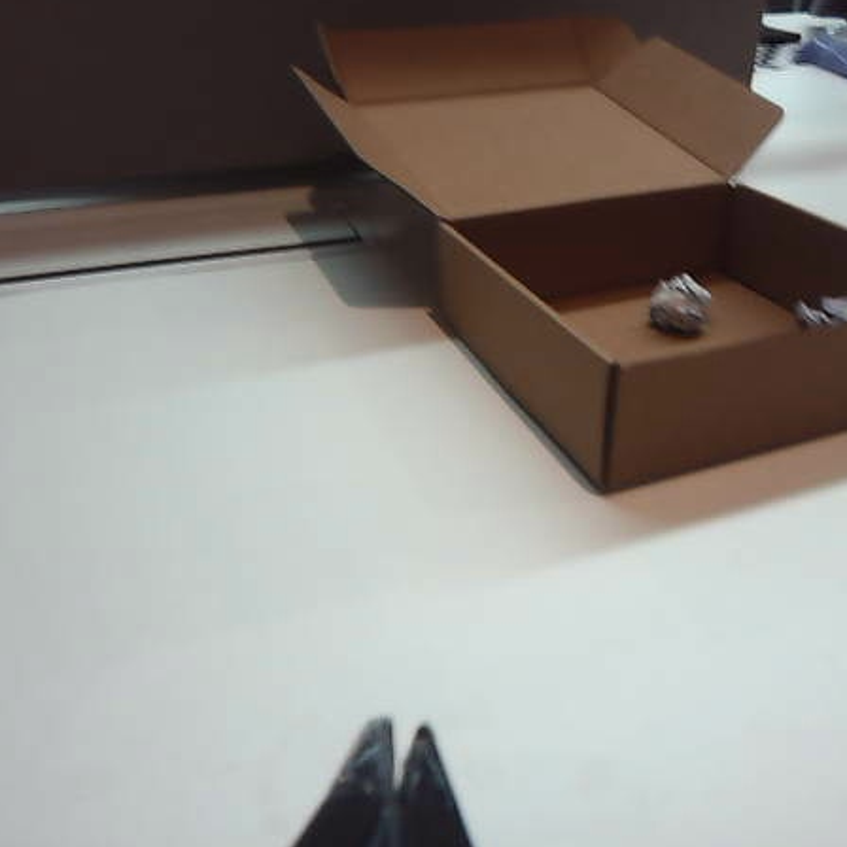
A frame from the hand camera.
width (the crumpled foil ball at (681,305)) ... 3.3 cm
